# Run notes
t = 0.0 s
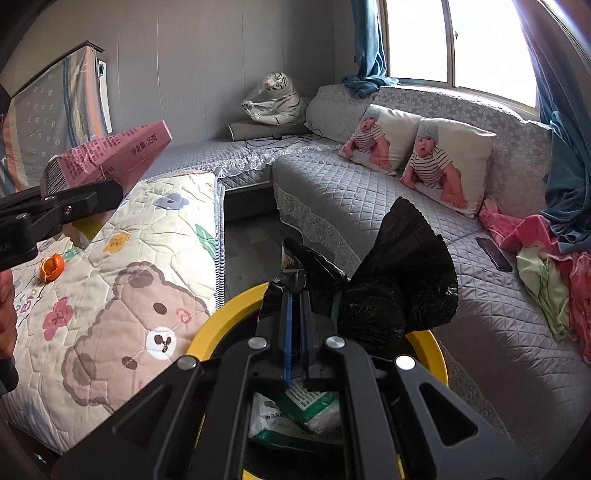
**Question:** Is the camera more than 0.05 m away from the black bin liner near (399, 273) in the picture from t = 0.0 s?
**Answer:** yes

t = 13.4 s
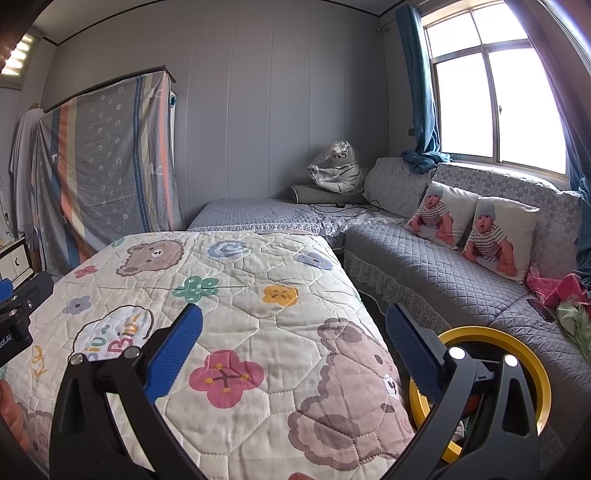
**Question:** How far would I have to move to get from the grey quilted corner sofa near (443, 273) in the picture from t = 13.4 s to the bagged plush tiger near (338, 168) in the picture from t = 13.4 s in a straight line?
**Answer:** about 1.513 m

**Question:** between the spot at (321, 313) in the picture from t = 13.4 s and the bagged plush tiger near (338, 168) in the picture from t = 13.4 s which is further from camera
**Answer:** the bagged plush tiger near (338, 168) in the picture from t = 13.4 s

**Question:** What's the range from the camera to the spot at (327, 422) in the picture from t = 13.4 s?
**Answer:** about 0.154 m

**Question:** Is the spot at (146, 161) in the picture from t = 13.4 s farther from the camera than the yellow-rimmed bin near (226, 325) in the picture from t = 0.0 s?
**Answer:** yes

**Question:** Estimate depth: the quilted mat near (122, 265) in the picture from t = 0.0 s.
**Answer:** about 0.255 m

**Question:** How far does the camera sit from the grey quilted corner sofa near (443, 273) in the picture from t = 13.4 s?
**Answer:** about 0.700 m

